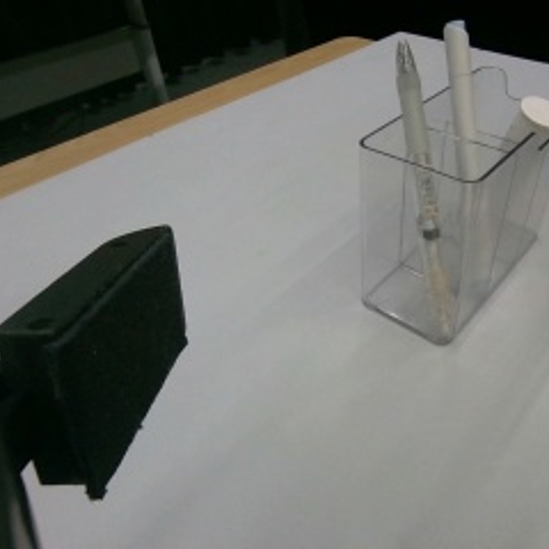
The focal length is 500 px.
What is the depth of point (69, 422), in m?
0.067
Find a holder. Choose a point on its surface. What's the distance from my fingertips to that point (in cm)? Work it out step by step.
Where the fingertips would meet: at (394, 283), depth ≈ 11.2 cm
Holder: at (440, 264), depth ≈ 23.5 cm
Forward = object depth - fingertip depth = 23.5 - 11.2 = 12.3 cm
Right of the fingertips ≈ 3.3 cm
Down from the fingertips ≈ -0.7 cm
Straight-line distance = sqrt(forward^2 + right^2 + down^2) = sqrt(12.3^2 + 3.3^2 + (-0.7)^2) = 12.8 cm
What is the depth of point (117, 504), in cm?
20.8
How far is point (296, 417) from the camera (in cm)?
23.8
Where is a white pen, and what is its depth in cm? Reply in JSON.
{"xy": [408, 78], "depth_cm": 23.8}
